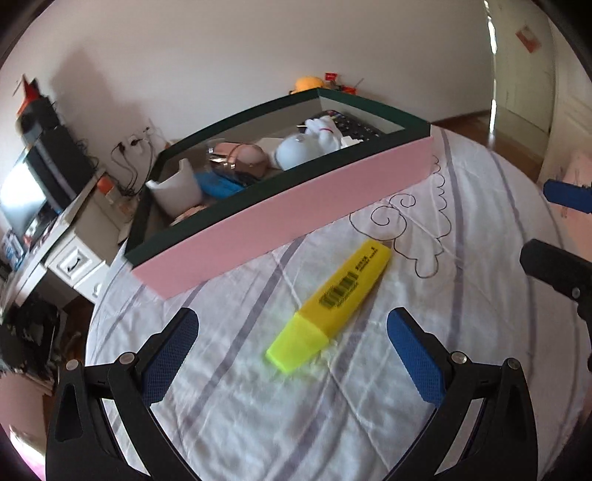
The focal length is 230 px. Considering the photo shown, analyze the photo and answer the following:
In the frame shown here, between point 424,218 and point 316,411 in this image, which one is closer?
point 316,411

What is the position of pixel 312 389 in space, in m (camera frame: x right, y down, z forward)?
(0.012, 0.080, 0.106)

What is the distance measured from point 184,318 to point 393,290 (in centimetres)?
12.1

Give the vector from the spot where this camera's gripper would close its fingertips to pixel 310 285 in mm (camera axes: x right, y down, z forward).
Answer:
(14, -7, 22)

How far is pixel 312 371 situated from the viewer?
4.48 inches

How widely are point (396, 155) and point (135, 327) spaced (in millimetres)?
269

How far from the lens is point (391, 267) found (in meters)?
0.143

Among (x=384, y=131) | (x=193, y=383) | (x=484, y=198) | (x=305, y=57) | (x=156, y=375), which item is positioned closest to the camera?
(x=156, y=375)

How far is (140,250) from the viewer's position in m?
0.142

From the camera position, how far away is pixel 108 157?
883 millimetres

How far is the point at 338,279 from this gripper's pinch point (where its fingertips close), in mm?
33

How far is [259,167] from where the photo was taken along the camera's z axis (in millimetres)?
238

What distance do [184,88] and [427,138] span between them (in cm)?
117.4

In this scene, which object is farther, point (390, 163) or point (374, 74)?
point (374, 74)

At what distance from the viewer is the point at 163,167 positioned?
11.48 inches

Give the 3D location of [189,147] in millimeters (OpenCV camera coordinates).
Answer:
(-154, -148, 304)

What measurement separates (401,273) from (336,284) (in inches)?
1.85

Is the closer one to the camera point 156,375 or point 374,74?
point 156,375

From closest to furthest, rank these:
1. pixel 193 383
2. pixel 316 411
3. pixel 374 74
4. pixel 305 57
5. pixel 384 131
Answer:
pixel 316 411 → pixel 193 383 → pixel 384 131 → pixel 305 57 → pixel 374 74

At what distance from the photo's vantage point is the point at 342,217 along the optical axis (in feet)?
0.608

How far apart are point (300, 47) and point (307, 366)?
1.391 metres

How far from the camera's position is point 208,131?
30.1 cm

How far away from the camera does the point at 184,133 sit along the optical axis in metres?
1.014

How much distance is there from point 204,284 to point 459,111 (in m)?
2.649

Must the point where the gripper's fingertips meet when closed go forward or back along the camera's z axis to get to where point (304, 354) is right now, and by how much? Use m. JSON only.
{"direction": "back", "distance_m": 0.021}

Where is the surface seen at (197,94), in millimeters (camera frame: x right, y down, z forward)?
(-472, -758, 906)

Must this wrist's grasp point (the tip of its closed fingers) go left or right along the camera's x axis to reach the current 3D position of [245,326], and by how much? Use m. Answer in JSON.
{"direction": "left", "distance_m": 0.029}
